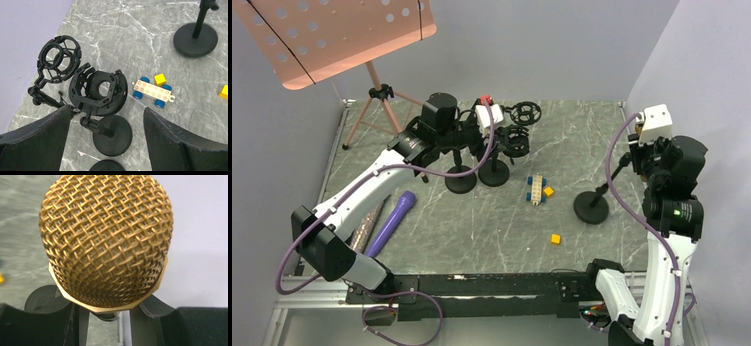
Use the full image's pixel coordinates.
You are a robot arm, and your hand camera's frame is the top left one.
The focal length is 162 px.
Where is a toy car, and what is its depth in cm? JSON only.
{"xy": [152, 91], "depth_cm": 43.4}
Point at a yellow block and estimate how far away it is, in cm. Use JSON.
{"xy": [160, 79], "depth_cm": 44.4}
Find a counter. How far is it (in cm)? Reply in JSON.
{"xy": [142, 37], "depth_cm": 54.0}
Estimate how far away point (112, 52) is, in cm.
54.8
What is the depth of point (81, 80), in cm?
30.3
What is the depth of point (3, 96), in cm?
51.1
